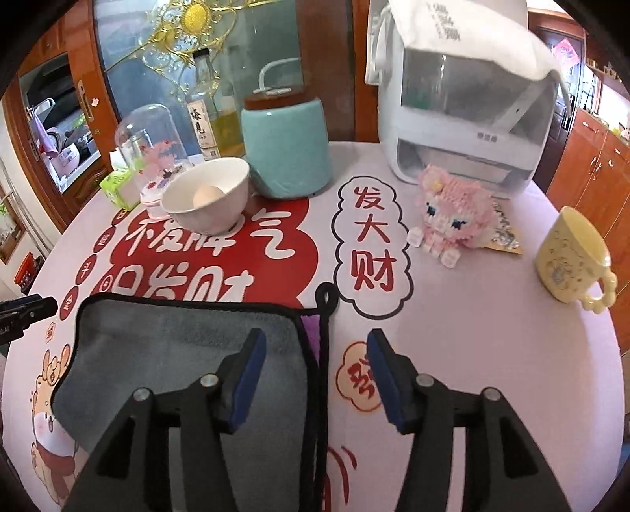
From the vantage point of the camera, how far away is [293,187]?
283 millimetres

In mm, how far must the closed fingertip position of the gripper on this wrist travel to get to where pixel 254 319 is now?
80

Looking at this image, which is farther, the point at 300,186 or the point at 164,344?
the point at 300,186

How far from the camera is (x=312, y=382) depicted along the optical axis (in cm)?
15.6

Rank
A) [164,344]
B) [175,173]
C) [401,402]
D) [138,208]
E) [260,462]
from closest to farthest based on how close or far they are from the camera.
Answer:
[401,402]
[260,462]
[164,344]
[175,173]
[138,208]

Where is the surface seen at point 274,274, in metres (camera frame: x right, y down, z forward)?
(-0.040, 0.003, 0.232)

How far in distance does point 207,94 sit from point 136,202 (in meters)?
0.24

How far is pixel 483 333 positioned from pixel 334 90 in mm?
450

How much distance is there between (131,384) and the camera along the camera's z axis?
0.15m

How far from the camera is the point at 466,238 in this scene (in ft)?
0.66

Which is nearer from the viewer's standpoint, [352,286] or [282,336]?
[282,336]

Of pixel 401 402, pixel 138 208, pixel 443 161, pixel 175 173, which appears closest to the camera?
pixel 401 402

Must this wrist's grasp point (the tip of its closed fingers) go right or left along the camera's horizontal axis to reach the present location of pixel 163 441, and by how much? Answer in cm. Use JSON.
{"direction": "left", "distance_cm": 5.2}

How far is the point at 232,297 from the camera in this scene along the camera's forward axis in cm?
21.8

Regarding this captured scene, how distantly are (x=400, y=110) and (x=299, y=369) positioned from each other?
11.30 inches

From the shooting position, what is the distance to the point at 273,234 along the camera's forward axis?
0.871ft

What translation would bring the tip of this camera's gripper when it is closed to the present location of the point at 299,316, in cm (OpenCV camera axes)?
(-1.5, 0.0, 5.9)

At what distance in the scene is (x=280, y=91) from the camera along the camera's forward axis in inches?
8.85

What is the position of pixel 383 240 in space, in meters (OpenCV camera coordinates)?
(0.072, -0.032, 0.249)

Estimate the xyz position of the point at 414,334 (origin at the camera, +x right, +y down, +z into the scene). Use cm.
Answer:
(8.2, 5.3, 18.4)

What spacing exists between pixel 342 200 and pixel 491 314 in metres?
0.22

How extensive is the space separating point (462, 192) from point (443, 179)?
0.02 metres

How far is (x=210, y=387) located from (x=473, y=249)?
0.28 meters

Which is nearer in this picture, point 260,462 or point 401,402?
point 401,402

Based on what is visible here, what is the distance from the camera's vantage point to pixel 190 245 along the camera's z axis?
267 mm

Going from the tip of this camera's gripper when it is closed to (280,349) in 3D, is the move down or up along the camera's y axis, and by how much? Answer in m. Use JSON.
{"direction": "down", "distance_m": 0.022}

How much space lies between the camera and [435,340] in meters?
0.18
